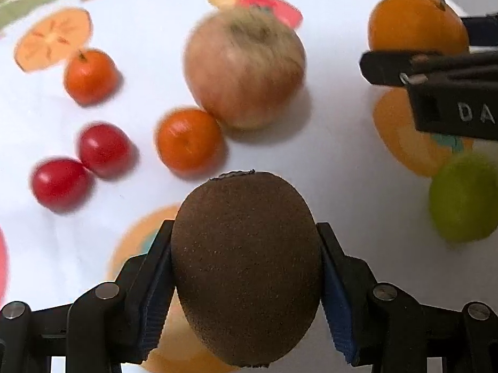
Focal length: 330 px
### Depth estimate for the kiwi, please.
about 8.4 cm

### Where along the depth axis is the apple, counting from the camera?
about 15.6 cm

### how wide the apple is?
about 6.6 cm

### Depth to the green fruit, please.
about 14.2 cm

